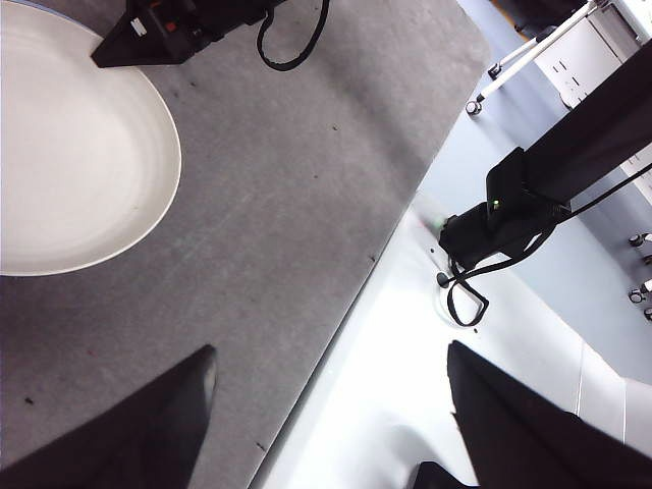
Q: Side of the white plate @ [71, 153] with respect to the end effector: left or right?
A: It's left for the white plate @ [71, 153].
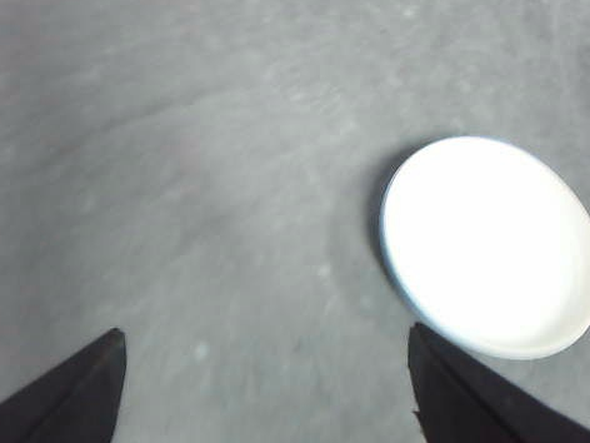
Q: Side of the blue plate @ [388, 240] with respect to the end effector: left or right?
A: It's right for the blue plate @ [388, 240].
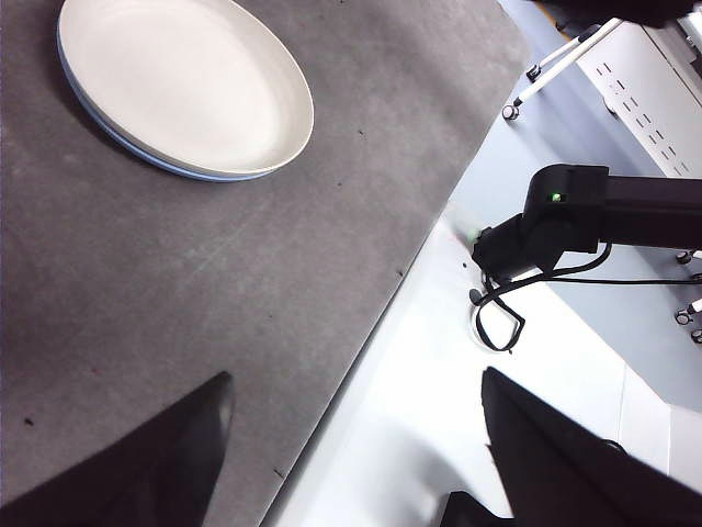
Q: Side of the white plate @ [180, 83] with respect to the end effector: left or right?
A: It's left for the white plate @ [180, 83].
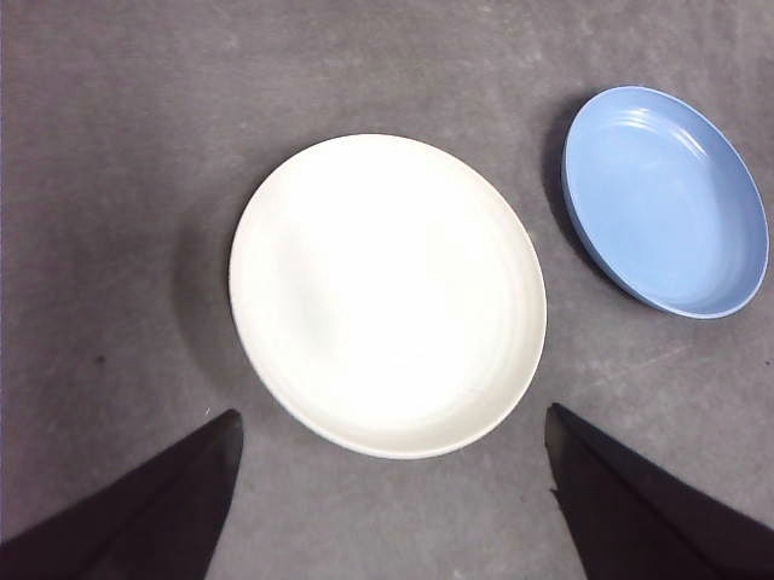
Q: Side of the blue plate @ [666, 199] with respect to the end effector: left or right?
A: It's right for the blue plate @ [666, 199].
